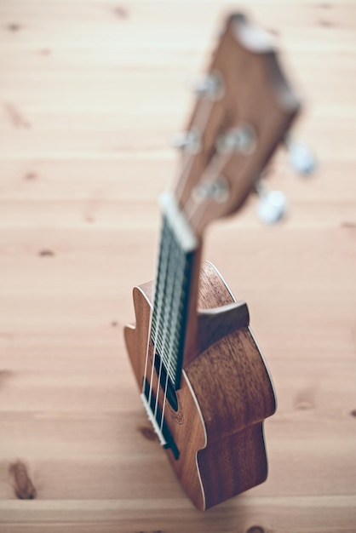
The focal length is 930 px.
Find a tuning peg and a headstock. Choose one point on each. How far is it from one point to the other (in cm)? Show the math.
Tuning peg: at (271, 204), depth ≈ 49.4 cm
Headstock: at (234, 124), depth ≈ 50.4 cm
Gap across the image ≈ 4.8 cm
Depth gap = 50.4 - 49.4 = 1.0 cm
Straight-line distance = √(gap across the image² + depth gap²) = √(4.8² + 1.0²) = 4.9 cm
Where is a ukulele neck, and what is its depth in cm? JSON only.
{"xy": [175, 289], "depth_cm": 61.5}
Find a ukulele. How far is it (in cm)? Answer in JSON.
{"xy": [192, 293], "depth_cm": 59.8}
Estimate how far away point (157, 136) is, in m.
1.041
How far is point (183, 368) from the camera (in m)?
0.660
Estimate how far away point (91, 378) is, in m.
0.848
